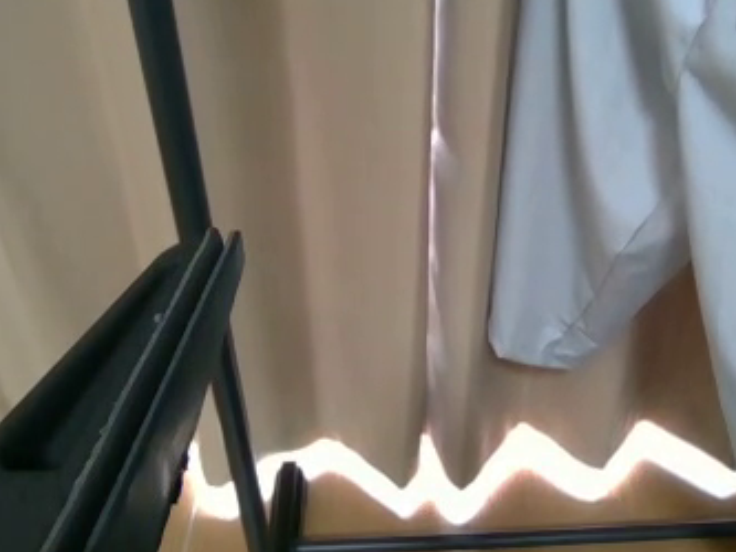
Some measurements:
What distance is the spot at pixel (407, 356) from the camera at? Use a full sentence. The range from the camera to the spot at pixel (407, 356) is 0.773 metres.
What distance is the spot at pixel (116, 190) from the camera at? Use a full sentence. The range from the camera to the spot at pixel (116, 190) is 0.712 metres.
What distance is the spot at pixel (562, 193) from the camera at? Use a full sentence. The range from the camera to the spot at pixel (562, 193) is 0.608 metres.
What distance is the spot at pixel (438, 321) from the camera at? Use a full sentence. The range from the camera to the spot at pixel (438, 321) is 0.744 metres.
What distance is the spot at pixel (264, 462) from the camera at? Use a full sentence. The range from the camera to the spot at pixel (264, 462) is 0.921 metres.
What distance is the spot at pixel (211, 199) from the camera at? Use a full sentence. The range from the camera to the spot at pixel (211, 199) is 0.677 metres.
